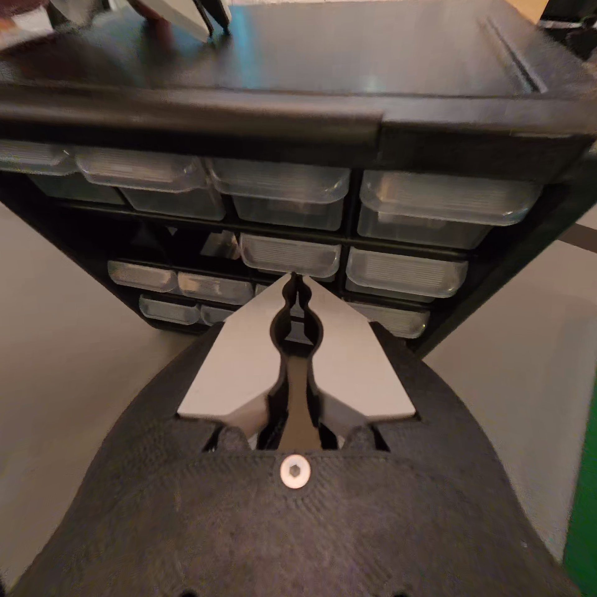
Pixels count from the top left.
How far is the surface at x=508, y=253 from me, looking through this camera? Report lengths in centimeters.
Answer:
9.4 centimeters
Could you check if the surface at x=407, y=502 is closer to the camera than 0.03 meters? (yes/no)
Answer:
No
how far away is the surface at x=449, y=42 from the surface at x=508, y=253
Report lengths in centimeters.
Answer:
8.7 centimeters
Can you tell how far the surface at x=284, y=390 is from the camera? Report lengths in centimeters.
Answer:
8.0 centimeters
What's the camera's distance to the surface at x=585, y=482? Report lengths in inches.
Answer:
7.3 inches
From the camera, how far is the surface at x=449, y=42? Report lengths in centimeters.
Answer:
9.9 centimeters
